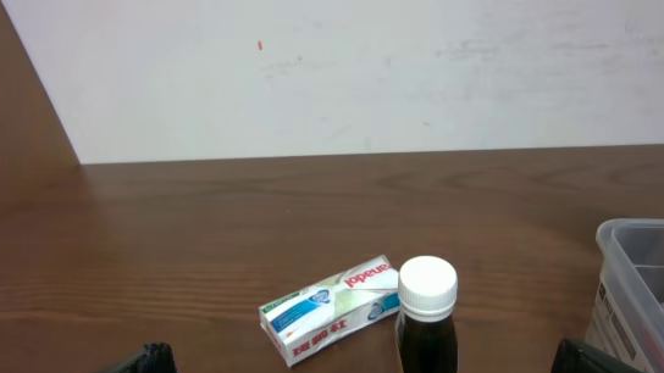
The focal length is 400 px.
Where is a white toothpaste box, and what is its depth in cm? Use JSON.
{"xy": [315, 316], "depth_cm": 28.8}
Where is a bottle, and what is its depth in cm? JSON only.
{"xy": [426, 339], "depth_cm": 20.0}
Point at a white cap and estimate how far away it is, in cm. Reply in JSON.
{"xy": [429, 276], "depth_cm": 19.7}
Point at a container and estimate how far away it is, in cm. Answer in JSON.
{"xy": [646, 244], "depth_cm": 24.6}
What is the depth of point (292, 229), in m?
0.454
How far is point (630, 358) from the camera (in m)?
0.211
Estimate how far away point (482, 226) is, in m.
0.429
